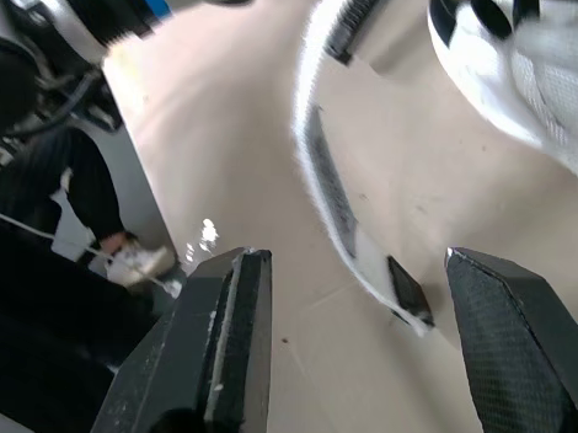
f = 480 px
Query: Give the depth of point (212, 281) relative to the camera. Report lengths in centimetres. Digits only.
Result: 7.7
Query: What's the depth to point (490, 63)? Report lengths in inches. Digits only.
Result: 5.1
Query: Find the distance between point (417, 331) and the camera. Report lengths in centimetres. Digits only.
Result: 13.1
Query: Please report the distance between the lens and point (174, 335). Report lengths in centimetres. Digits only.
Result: 6.7
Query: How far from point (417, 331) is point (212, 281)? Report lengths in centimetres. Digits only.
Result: 7.6
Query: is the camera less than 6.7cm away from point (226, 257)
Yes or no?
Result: no
